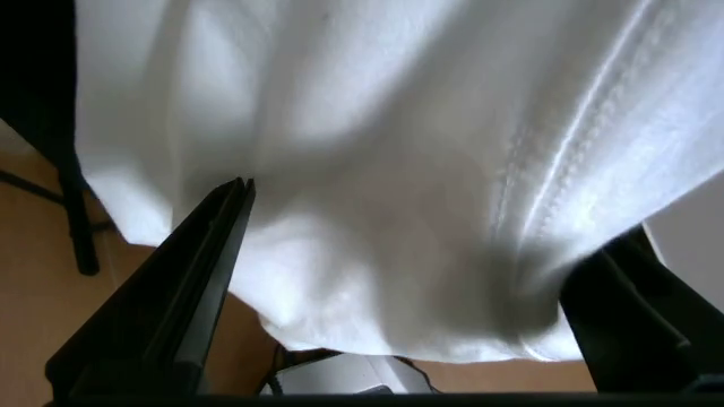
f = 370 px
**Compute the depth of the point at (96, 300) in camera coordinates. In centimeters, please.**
The camera is 98.6cm from the point at (96, 300).

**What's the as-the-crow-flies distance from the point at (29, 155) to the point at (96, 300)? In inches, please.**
Straight line: 17.7in.

